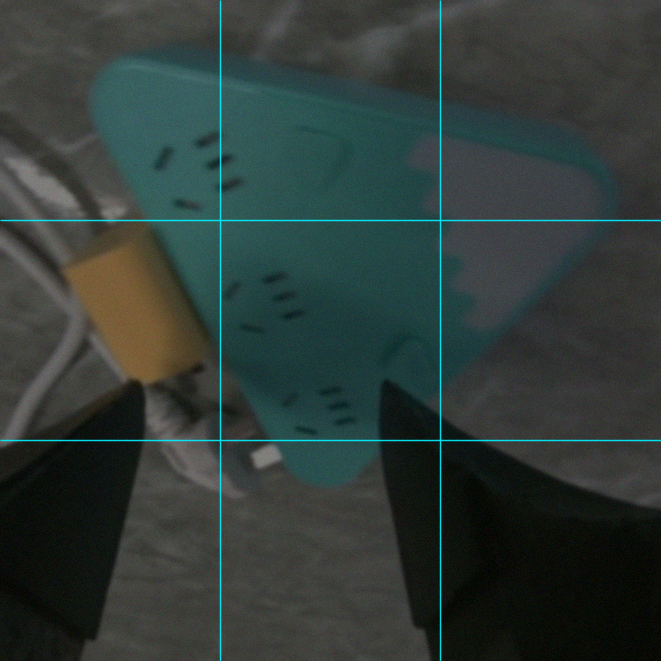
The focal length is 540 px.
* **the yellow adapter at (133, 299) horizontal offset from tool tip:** left by 4 centimeters
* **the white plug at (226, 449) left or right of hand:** left
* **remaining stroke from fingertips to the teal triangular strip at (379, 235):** 3 centimeters
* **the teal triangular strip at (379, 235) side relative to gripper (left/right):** right
